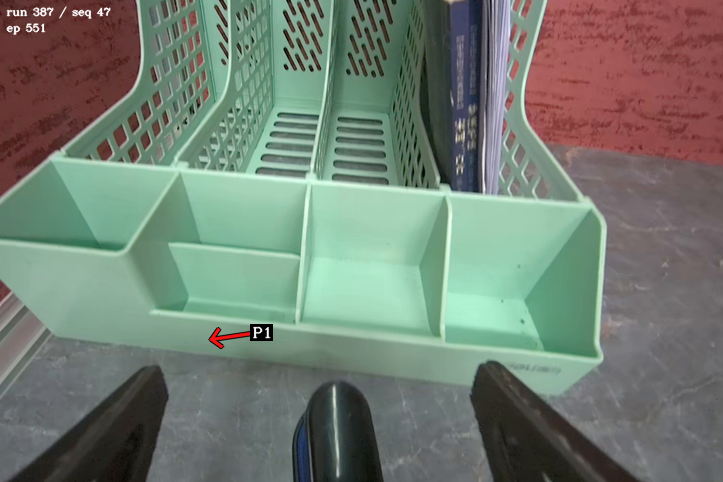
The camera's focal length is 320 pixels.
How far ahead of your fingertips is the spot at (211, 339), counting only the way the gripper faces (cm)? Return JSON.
{"estimate_cm": 7.3}

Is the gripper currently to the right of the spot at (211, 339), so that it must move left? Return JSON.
{"estimate": true}

